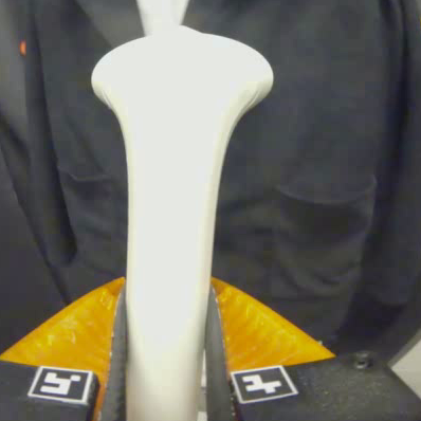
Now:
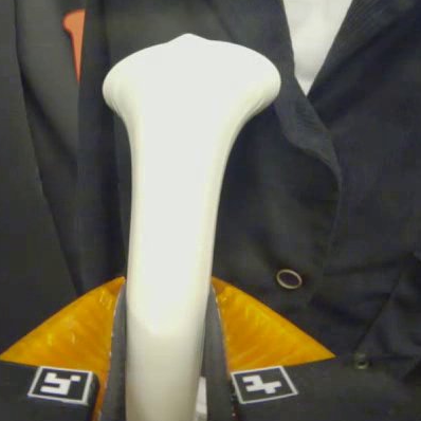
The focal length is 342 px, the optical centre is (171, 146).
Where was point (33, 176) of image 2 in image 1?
[7, 187]
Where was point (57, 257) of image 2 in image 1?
[38, 261]
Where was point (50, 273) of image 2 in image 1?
[34, 279]
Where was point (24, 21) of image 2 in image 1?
out of view
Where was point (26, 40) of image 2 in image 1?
out of view
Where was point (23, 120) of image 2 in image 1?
out of view
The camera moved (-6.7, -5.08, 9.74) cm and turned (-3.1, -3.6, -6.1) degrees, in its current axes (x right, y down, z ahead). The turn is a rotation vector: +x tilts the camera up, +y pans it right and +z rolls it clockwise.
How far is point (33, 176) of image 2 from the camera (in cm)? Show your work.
Match in image 1: (7, 187)
Lens distortion: too large to triangulate
Depth ≈ 86.4 cm
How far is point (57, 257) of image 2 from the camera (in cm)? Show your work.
Match in image 1: (38, 261)
Lens distortion: too large to triangulate
Depth ≈ 98.4 cm
